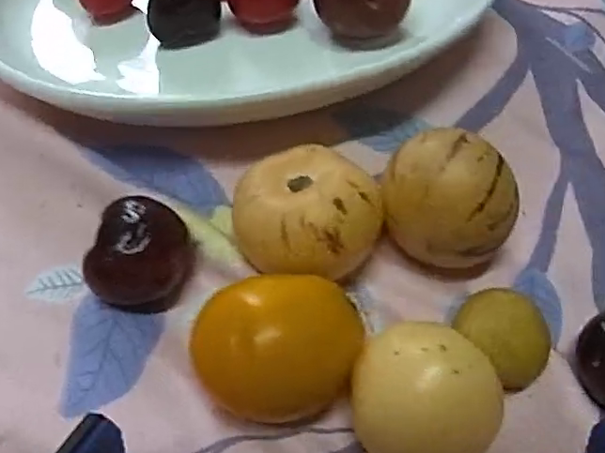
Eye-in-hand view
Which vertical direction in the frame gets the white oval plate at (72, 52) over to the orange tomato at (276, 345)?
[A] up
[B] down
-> B
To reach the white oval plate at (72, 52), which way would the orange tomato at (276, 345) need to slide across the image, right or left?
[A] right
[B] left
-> B
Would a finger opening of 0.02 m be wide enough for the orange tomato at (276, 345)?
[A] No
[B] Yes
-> A
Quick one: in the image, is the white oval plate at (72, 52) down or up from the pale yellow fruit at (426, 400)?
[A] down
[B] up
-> B
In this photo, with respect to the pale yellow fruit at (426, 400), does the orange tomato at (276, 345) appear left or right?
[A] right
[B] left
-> B
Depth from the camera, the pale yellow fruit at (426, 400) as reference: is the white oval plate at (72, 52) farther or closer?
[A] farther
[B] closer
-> A
